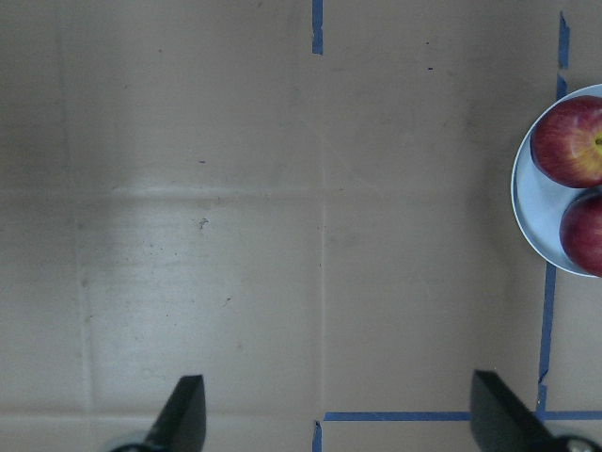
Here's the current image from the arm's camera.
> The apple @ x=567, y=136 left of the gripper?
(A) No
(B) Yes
(A) No
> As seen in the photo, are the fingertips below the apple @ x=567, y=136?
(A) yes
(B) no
(A) yes
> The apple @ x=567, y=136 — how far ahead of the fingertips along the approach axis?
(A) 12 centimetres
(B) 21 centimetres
(B) 21 centimetres
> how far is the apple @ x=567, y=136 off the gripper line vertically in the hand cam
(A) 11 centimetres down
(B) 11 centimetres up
(B) 11 centimetres up
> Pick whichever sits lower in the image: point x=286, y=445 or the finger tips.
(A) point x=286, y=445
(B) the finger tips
(A) point x=286, y=445
